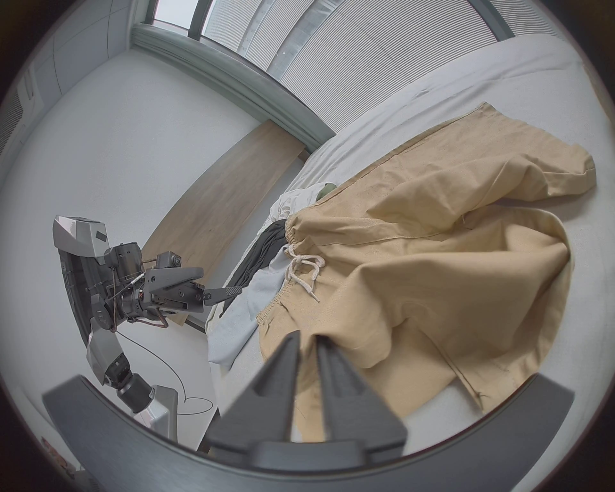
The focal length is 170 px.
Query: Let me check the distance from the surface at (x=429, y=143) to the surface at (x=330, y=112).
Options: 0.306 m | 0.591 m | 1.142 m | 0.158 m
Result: 1.142 m
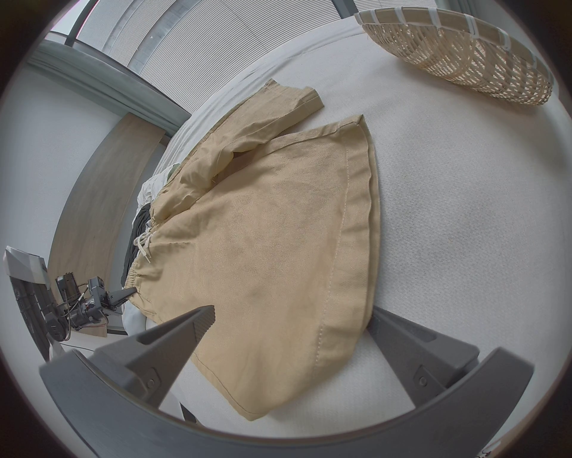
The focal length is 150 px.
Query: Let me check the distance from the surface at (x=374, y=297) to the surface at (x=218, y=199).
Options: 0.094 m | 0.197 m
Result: 0.197 m
